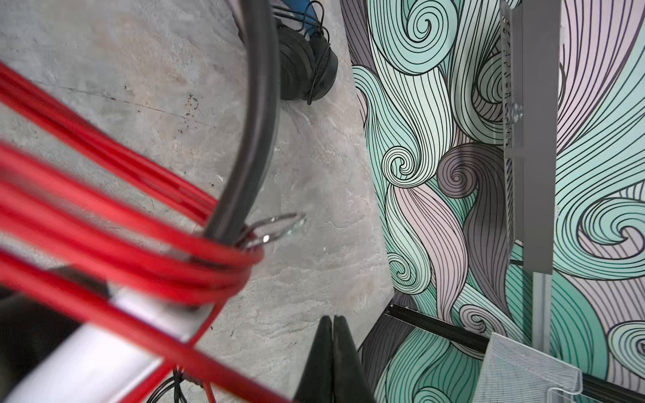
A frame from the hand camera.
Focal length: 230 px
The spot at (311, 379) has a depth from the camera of 0.062 m.
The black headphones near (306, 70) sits 0.365 m from the camera.
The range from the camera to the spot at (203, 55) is 0.342 m.
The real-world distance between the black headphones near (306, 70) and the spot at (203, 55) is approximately 0.155 m.
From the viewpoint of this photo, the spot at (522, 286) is 0.540 m away.
